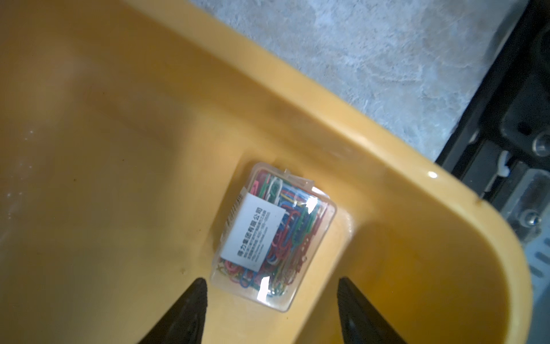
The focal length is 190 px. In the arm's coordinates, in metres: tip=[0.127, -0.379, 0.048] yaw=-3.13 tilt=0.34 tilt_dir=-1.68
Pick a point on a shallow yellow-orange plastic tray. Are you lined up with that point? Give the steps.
Shallow yellow-orange plastic tray: at (146, 104)
Going straight down, the gripper lands at: (270, 270)
Gap right in the picture ≈ -0.069 m
Gap up in the picture ≈ 0.086 m
Picture right, in the arm's axes = (cos(yaw), sin(yaw)) = (cos(-3.13), sin(-3.13)) = (-1.000, -0.012)
Picture up, in the arm's axes = (-sin(yaw), cos(yaw)) = (0.012, -1.000)
Move = gap right × picture right + gap up × picture up = -0.069 × (-1.000, -0.012) + 0.086 × (0.012, -1.000) = (0.070, -0.085) m
Goal = tip + move = (0.127, -0.379) + (0.070, -0.085) = (0.197, -0.464) m
Length of the move = √(0.070² + (-0.085)²) = 0.110 m
Lined up (within 0.02 m)? 0.110 ≥ 0.02, so no
